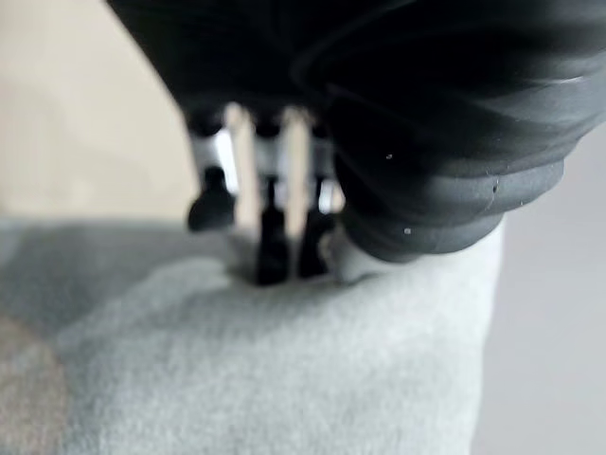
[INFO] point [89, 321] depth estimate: 9.9 cm
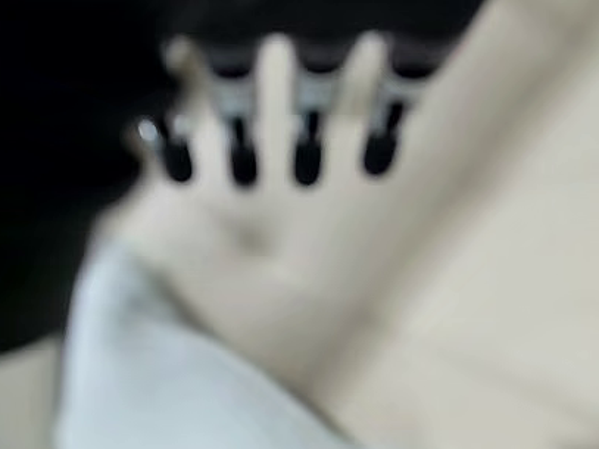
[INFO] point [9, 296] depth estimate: 6.1 cm
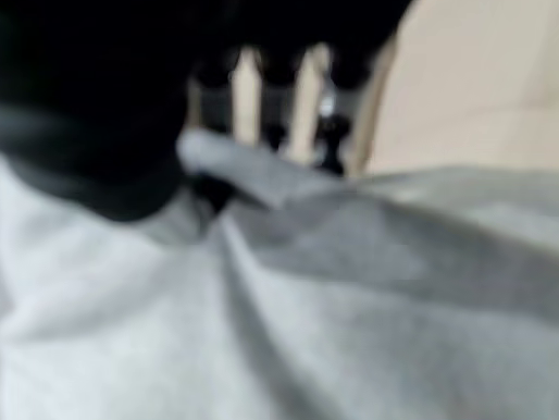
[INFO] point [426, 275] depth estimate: 10.0 cm
